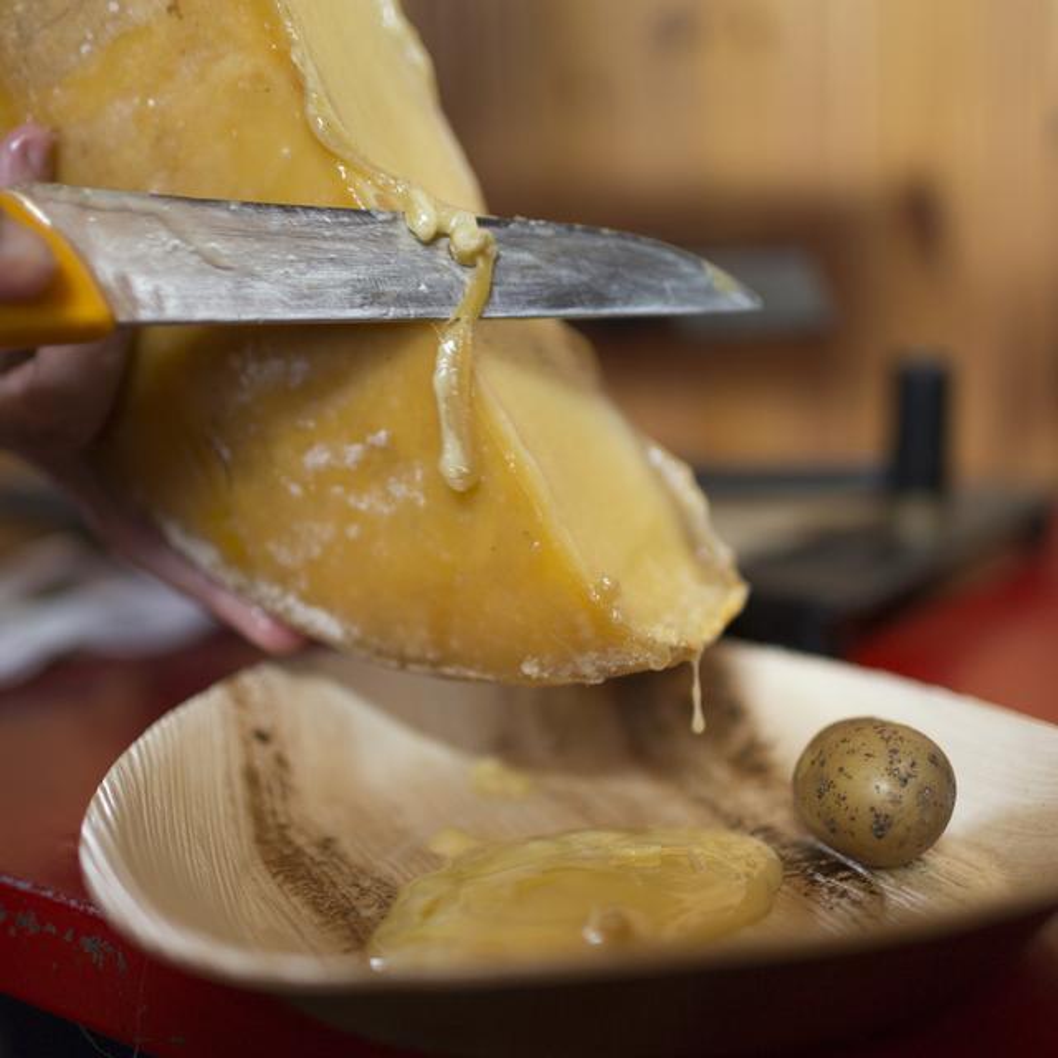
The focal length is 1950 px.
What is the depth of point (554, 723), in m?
0.556
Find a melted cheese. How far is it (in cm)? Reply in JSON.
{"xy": [577, 898], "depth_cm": 42.5}
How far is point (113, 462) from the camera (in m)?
0.542
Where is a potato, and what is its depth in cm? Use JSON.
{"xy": [875, 791], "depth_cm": 45.5}
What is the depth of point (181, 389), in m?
0.511
